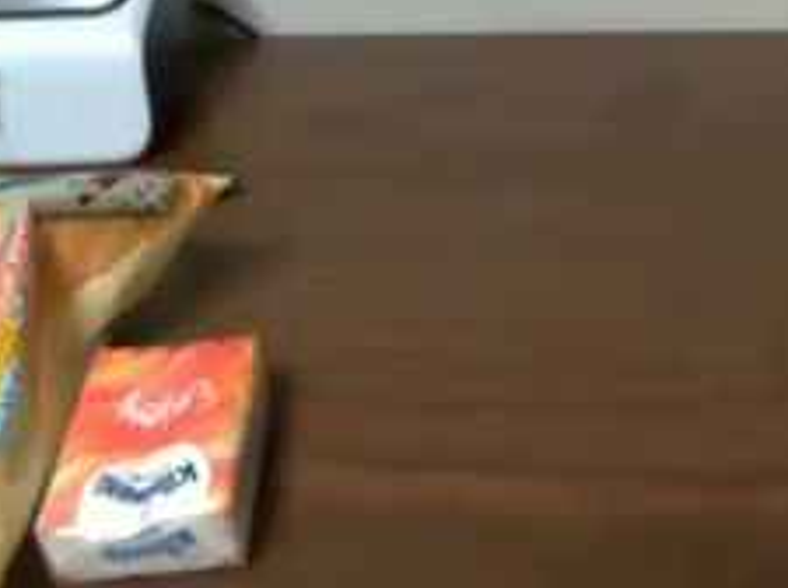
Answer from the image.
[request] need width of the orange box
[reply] 2.1 inches
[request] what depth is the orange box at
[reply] 11.5 inches
